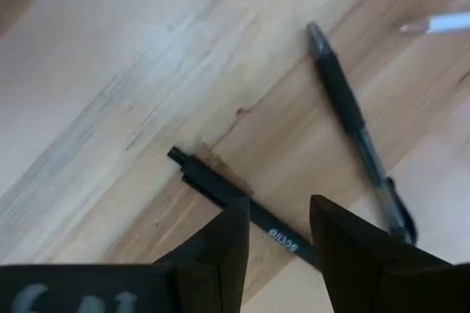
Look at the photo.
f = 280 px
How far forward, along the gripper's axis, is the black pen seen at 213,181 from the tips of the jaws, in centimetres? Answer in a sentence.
Counting only the direction the gripper points, the black pen seen at 213,181 is ahead of the jaw tips by 3.1 centimetres.
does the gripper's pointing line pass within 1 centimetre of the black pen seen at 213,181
no
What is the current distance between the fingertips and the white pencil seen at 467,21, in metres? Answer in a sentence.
The white pencil seen at 467,21 is located 0.132 metres from the end effector's fingertips.
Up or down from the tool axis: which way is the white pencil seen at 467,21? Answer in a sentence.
In gripper coordinates, pointing straight at the white pencil seen at 467,21 requires the gripper to move up.
